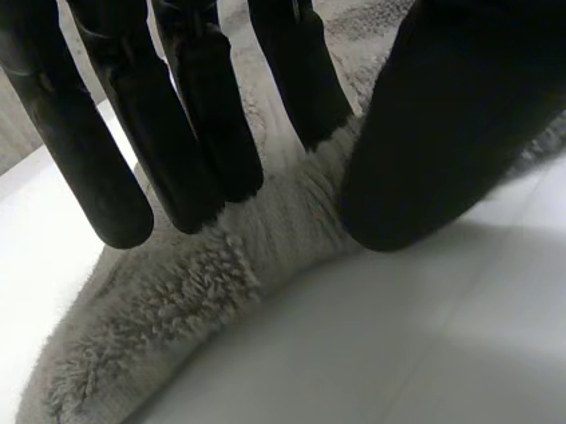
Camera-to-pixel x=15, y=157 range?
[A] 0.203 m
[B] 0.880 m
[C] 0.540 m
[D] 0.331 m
[C]
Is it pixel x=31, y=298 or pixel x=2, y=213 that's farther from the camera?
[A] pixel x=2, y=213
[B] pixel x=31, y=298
[A]
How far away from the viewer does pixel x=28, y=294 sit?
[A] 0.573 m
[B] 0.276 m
[B]
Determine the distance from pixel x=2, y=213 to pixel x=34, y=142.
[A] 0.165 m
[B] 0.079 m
[A]
